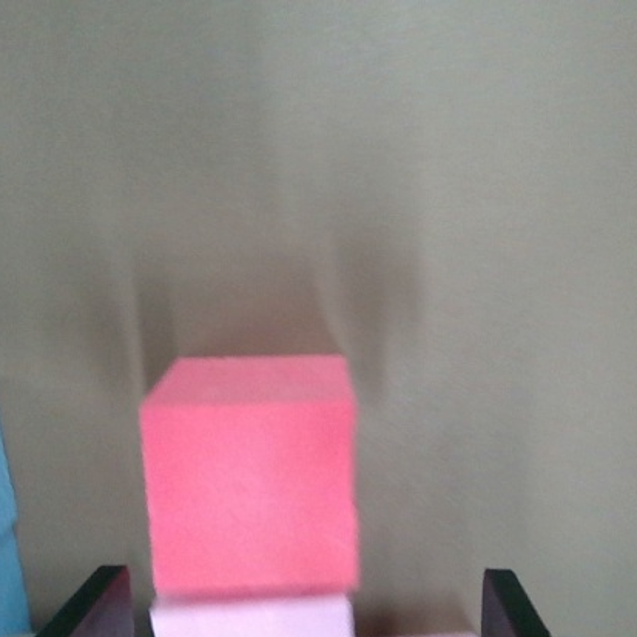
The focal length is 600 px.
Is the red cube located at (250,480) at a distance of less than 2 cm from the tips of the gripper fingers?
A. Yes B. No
B.
